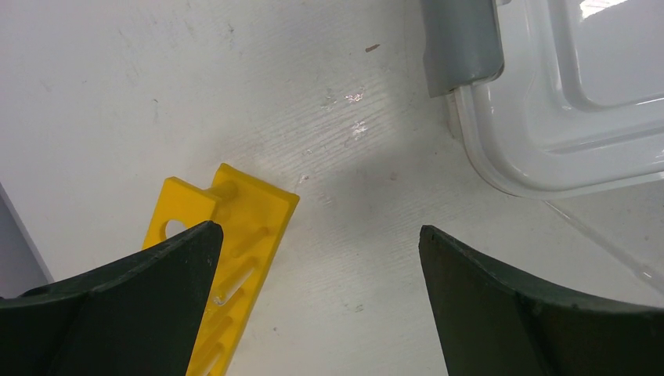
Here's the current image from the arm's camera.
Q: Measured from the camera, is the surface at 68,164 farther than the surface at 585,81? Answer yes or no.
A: yes
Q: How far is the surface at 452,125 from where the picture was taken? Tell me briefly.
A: The surface at 452,125 sits 28.4 centimeters from the camera.
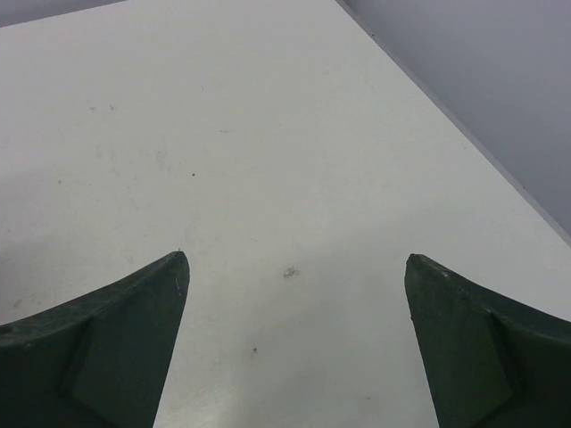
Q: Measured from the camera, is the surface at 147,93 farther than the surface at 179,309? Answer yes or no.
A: yes
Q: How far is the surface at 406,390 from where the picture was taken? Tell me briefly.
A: The surface at 406,390 sits 20.9 centimeters from the camera.
